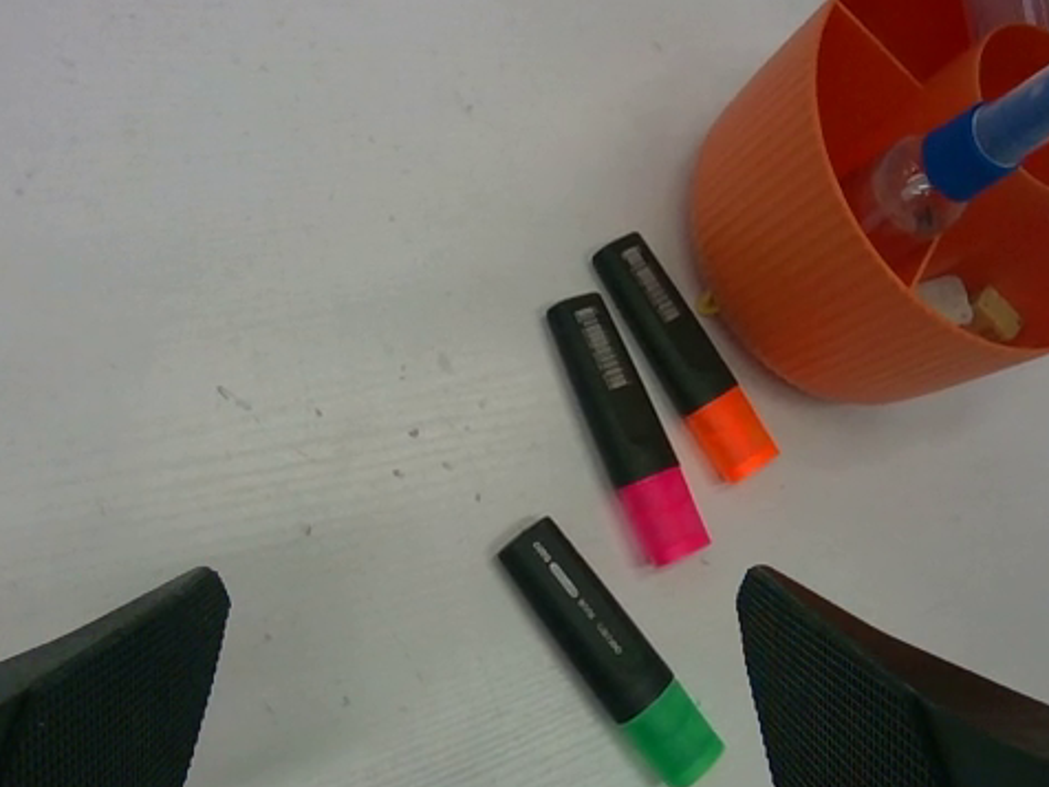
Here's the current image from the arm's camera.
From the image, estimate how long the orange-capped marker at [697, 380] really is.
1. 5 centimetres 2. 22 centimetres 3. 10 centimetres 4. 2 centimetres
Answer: 3. 10 centimetres
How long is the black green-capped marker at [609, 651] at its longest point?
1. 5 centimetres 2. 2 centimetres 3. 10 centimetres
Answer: 3. 10 centimetres
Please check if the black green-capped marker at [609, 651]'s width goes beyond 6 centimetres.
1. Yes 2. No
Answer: 2. No
